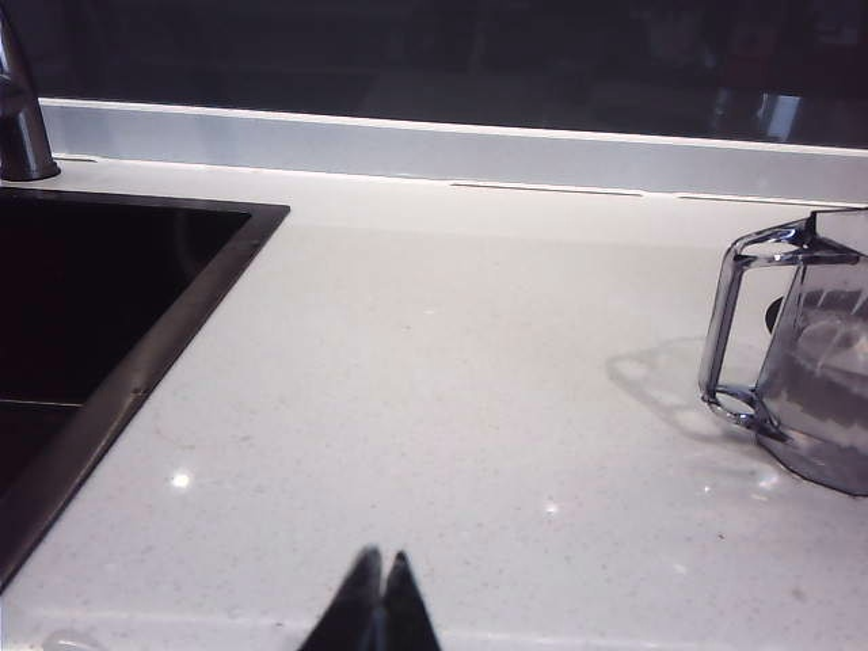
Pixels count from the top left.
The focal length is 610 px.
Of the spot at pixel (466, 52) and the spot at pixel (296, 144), the spot at pixel (466, 52) is higher.
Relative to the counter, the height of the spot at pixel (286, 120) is 1.8 inches.
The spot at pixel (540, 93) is 3.4 inches above the counter.
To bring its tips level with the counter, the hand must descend 3.9 inches.
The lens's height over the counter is 7.1 inches.
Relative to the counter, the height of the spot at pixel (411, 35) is 5.2 inches.
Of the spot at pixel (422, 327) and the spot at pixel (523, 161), the spot at pixel (422, 327) is lower.
